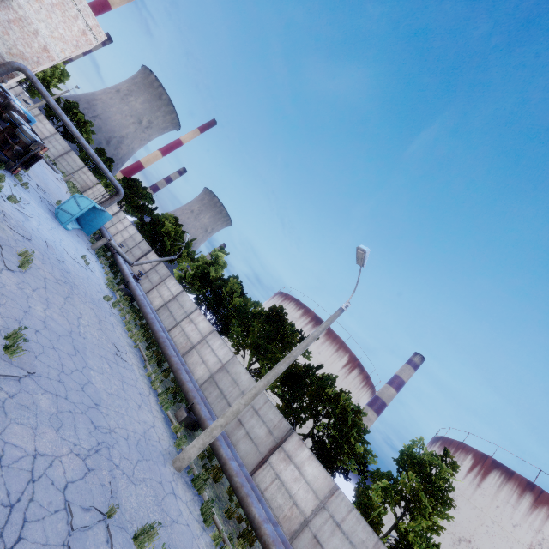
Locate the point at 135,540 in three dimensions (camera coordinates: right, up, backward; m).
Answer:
(-2.94, -5.66, -5.83)

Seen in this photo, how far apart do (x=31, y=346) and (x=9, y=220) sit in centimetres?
843

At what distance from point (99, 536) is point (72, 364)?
5.00 meters

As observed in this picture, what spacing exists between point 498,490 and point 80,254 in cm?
8210

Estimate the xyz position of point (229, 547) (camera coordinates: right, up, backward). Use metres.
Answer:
(-1.38, -8.34, -8.38)

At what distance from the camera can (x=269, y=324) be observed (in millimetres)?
19938

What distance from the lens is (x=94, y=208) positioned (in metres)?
25.5

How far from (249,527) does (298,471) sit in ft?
9.89

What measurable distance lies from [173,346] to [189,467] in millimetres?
7709

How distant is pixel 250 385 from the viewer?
51.9ft

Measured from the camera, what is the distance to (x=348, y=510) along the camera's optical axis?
11.2 m

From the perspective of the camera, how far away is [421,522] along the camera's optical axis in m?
11.8

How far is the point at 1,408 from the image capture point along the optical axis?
5.38 metres

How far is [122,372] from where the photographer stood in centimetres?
1129

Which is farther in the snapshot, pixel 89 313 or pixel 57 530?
pixel 89 313

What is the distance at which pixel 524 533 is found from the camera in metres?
49.1

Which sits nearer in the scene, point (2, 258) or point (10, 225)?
point (2, 258)

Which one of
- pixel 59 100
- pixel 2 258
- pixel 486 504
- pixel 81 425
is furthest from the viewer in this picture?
pixel 486 504

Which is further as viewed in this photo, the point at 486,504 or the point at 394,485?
the point at 486,504

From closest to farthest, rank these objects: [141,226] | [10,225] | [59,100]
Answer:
[10,225]
[141,226]
[59,100]

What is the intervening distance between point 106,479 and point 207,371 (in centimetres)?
1110

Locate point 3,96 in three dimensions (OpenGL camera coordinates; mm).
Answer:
(-18947, 12422, -19156)

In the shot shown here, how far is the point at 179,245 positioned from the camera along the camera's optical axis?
119ft
